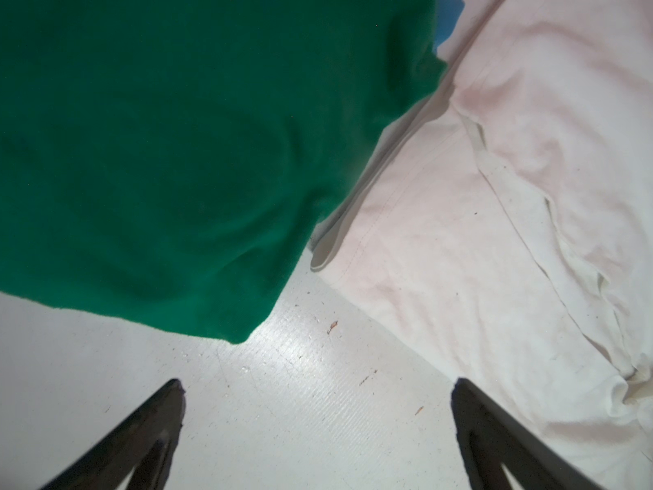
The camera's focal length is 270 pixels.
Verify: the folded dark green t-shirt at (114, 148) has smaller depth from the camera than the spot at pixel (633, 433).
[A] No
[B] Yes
B
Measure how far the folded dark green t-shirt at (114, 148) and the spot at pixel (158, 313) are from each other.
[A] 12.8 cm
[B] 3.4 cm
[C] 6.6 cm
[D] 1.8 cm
C
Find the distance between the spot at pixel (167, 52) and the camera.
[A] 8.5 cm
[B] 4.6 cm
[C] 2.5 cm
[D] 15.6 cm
A
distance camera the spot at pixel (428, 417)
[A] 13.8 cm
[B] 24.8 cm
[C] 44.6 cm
B
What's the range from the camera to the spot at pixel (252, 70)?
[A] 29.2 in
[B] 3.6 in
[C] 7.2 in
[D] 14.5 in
B
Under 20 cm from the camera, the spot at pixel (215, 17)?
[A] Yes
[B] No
A
